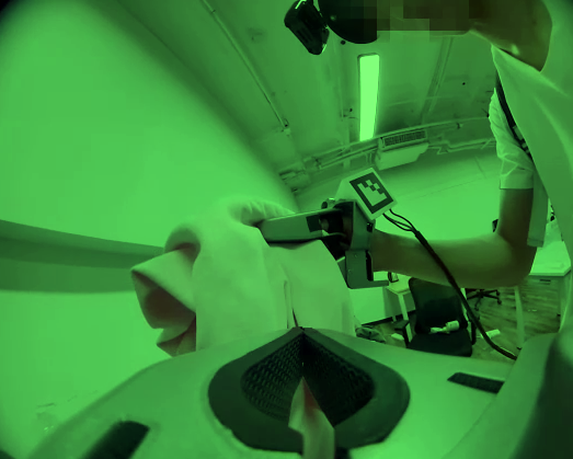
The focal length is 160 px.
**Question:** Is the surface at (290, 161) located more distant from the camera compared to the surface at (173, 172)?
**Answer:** Yes

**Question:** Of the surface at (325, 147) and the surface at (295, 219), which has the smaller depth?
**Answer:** The surface at (295, 219)

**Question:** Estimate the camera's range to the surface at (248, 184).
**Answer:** 155cm

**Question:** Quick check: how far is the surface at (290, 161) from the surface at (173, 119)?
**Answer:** 192cm

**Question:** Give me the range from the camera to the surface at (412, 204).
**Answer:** 254cm

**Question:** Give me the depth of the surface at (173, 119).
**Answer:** 84cm

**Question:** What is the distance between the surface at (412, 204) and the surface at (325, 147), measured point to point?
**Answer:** 185cm

